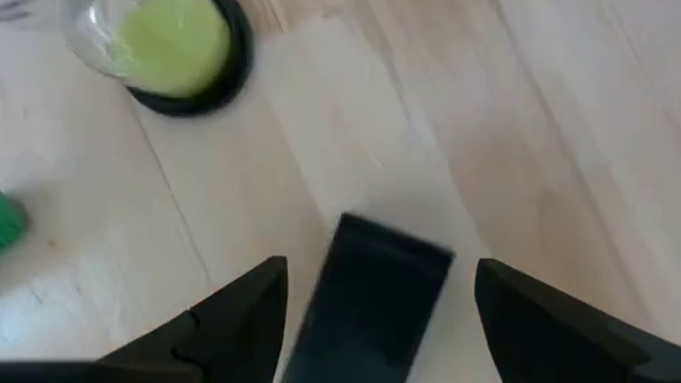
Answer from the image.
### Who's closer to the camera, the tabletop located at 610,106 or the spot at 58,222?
The tabletop located at 610,106, it seems.

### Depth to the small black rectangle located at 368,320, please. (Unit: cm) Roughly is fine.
13 cm.

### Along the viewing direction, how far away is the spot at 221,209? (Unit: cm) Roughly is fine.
I'd say 15 cm.

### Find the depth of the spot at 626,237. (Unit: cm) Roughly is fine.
Maybe 13 cm.

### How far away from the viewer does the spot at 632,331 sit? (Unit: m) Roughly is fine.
The camera is 0.07 m from the spot at 632,331.

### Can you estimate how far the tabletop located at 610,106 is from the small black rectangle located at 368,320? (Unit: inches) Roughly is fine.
I'd say 4 in.

